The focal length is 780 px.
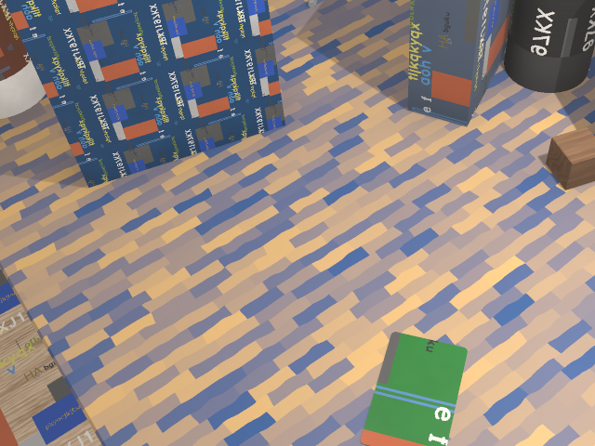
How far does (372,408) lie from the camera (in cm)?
51.1

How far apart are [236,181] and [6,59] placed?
9.20 inches

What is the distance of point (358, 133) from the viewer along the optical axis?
0.675m

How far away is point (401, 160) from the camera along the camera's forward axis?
0.650 meters

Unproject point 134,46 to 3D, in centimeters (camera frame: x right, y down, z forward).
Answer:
(-12.0, -13.0, 57.7)

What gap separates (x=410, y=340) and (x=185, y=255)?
187 millimetres

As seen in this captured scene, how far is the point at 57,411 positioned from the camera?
1.342m

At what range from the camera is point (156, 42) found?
581 mm

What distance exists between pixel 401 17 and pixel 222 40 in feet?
0.804

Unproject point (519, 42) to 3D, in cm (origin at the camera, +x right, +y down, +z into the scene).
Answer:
(19.2, -15.7, 66.6)

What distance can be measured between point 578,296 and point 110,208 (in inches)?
14.72

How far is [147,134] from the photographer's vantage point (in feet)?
2.103

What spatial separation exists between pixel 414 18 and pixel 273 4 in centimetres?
23.7

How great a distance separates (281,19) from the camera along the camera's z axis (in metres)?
0.787

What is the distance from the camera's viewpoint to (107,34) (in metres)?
0.562

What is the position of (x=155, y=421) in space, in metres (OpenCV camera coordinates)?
(-0.094, 0.132, 0.521)

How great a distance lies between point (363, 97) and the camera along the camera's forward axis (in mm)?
703
